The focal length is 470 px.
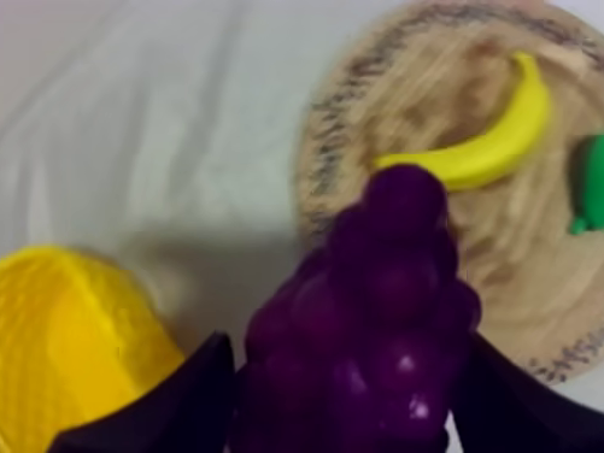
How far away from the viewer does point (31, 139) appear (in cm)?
43.7

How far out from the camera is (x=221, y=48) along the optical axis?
0.40 m

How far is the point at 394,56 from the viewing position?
361 mm

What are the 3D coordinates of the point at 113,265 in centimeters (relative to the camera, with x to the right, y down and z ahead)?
(-17.6, 3.6, 41.0)

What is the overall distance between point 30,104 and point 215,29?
22.9 centimetres

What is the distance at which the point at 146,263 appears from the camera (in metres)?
0.40

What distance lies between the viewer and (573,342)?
0.32 metres

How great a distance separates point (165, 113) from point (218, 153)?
6.8cm

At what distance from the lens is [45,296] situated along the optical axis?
0.36 metres

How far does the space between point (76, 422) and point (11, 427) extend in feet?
0.25

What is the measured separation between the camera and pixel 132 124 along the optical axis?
41.2 cm

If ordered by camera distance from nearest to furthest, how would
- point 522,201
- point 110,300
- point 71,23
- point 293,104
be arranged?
point 110,300 < point 522,201 < point 293,104 < point 71,23

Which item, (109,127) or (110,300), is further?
(109,127)

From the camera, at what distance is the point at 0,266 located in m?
0.30

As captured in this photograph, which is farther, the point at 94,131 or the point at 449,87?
the point at 94,131

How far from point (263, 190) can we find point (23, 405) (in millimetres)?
290

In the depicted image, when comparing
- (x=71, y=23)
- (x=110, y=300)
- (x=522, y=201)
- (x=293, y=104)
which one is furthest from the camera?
(x=71, y=23)

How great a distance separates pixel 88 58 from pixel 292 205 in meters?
0.27

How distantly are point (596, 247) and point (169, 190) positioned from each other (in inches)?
14.45

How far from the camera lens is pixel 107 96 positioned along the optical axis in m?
0.42

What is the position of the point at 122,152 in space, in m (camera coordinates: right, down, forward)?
(-0.170, -0.070, 0.413)

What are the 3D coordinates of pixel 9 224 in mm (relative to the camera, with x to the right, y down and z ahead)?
(-322, -3, 439)
